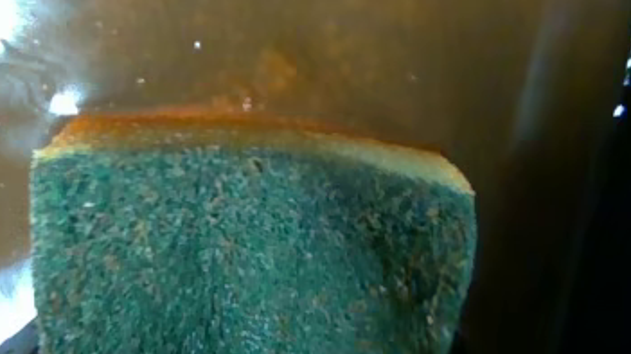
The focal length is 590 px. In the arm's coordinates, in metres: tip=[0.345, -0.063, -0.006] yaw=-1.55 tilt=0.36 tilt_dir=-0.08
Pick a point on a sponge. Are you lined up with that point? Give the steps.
Sponge: pixel (248, 281)
Going straight down, the gripper lands at: (235, 326)
Error right in the picture: about 0.001 m
Error up in the picture: about 0.018 m
Picture right, in the arm's axes = (cos(yaw), sin(yaw)) = (cos(-1.55), sin(-1.55)) = (0.021, -1.000)
Picture up, in the arm's axes = (-sin(yaw), cos(yaw)) = (1.000, 0.021)
Move = error right * picture right + error up * picture up = 0.001 * (0.021, -1.000) + 0.018 * (1.000, 0.021) = (0.018, -0.001) m
Target = tip + move = (0.345, -0.063) + (0.018, -0.001) = (0.363, -0.064) m
Length of the move = sqrt(0.018^2 + (-0.001)^2) = 0.018 m
Lined up (within 0.02 m)? 0.018 < 0.02, so yes
